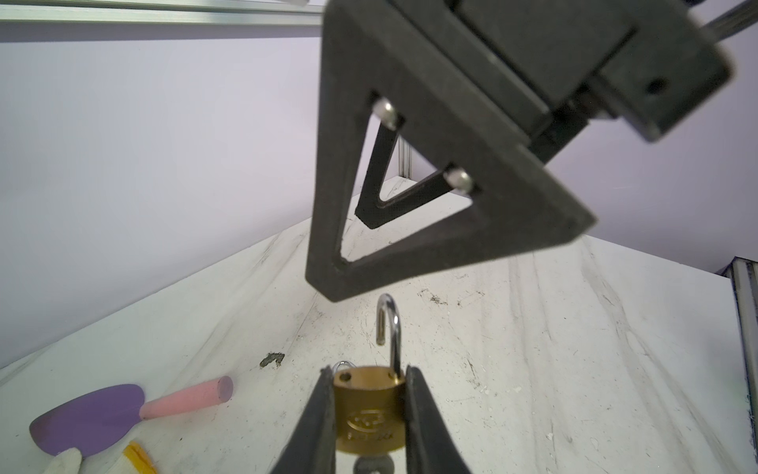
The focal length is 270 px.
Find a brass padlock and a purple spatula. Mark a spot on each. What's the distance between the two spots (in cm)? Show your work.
Brass padlock: at (369, 389), depth ~ 8.0 cm
Purple spatula: at (93, 420), depth ~ 29.9 cm
Difference in the image plane ~ 34.8 cm
Depth difference = 29.9 - 8.0 = 21.9 cm
Distance = sqrt(difference in the image plane**2 + depth difference**2) = sqrt(34.8**2 + 21.9**2) = 41.1 cm
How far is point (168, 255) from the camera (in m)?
0.498
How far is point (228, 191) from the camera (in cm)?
53.4
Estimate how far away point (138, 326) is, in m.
0.415
